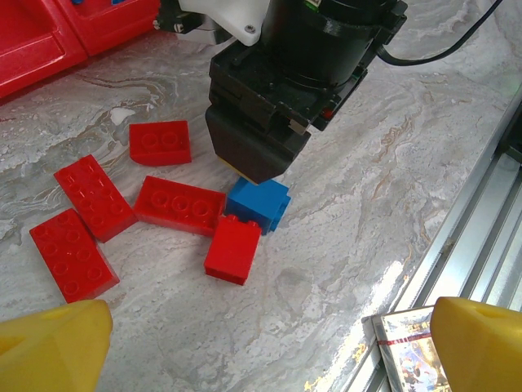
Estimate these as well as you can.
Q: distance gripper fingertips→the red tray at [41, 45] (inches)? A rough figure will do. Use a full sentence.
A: The red tray at [41, 45] is located 12 in from the end effector's fingertips.
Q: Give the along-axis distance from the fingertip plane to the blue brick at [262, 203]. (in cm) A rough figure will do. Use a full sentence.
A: Measured along the approach axis, the fingertips are short of the blue brick at [262, 203] by 15 cm.
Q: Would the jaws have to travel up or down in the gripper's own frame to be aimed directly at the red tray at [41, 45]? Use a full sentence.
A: In the gripper's own frame, the vertical direction toward the red tray at [41, 45] is up.
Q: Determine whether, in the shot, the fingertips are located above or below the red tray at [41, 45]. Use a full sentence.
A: In the shot, the fingertips are below the red tray at [41, 45].
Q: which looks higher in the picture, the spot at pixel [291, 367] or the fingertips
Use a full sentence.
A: The fingertips are higher in the picture.
